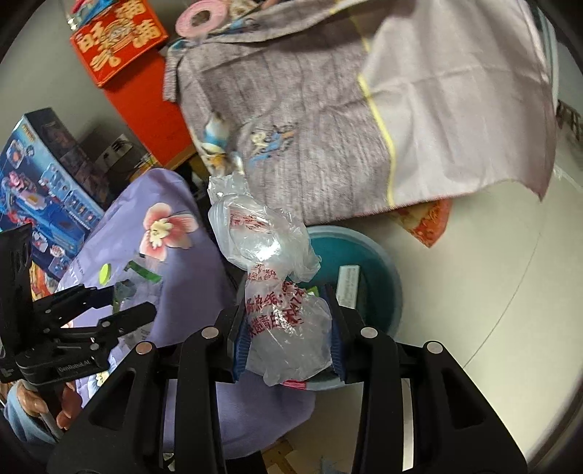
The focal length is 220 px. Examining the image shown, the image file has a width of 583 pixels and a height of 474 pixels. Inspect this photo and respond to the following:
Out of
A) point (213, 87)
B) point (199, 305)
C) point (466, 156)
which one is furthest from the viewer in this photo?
point (213, 87)

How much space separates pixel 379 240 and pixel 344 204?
0.49 meters

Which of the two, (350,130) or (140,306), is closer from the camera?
(140,306)

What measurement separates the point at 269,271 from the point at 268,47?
547 millimetres

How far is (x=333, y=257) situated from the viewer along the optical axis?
36.4cm

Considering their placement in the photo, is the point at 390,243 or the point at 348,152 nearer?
the point at 348,152

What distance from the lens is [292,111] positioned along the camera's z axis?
1.464ft

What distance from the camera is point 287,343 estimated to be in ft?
0.27

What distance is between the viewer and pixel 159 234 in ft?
1.16

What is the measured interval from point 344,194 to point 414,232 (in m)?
0.50

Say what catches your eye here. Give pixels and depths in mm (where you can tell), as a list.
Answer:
- blue toy box (47, 189)
- crumpled clear plastic bag (262, 240)
- red box (146, 91): 452 mm
- bin (378, 269): 296 mm
- white carton (347, 280): 335 mm

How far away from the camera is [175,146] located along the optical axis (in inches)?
23.90

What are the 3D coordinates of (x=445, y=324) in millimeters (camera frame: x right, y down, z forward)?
(481, 276, 521)

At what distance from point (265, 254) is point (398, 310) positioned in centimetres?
20.6

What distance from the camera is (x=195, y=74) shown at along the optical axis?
0.39m

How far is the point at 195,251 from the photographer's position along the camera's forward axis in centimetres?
35.4

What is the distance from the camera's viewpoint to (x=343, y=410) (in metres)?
0.51

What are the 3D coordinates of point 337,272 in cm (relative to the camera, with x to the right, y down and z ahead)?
(8.5, 6.6, 38.3)
